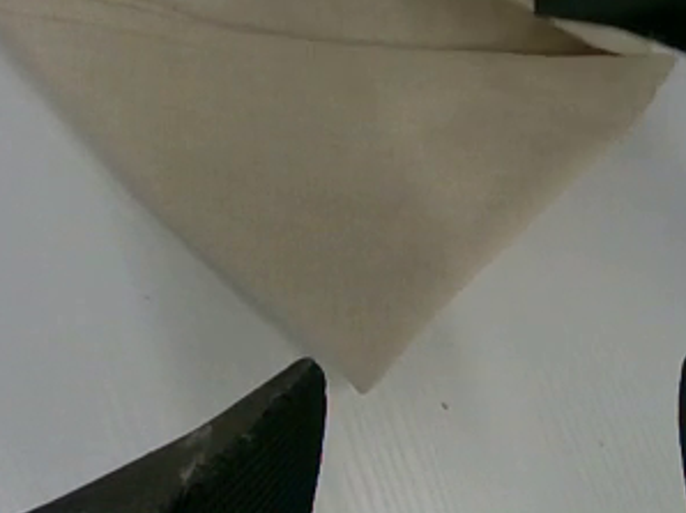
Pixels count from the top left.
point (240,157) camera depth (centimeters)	39.9
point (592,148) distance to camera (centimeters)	44.8
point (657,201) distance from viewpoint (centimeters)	45.3
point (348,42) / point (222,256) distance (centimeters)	11.6
